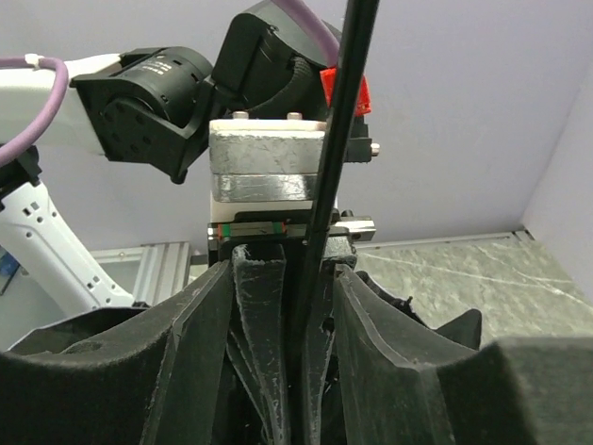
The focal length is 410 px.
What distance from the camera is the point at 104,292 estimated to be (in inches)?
18.72

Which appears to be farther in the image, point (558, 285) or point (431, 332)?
point (558, 285)

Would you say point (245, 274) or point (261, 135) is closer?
point (261, 135)

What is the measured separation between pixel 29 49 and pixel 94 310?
16.18 inches

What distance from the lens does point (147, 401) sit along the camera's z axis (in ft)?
0.204

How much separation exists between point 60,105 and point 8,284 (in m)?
0.652

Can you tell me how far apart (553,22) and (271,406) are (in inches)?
28.12

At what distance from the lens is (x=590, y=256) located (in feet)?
2.315

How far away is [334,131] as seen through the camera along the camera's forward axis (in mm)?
114

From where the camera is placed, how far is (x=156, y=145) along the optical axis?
0.814 feet

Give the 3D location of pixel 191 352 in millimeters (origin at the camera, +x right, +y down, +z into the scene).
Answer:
(-23, 28, 89)

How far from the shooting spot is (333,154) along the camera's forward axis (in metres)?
0.119

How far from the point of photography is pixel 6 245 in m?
0.409

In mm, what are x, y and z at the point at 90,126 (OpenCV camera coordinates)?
(-134, -62, 265)

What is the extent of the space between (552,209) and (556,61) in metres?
0.282

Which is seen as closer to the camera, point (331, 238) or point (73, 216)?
point (331, 238)

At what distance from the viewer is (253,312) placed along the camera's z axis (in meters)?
0.184
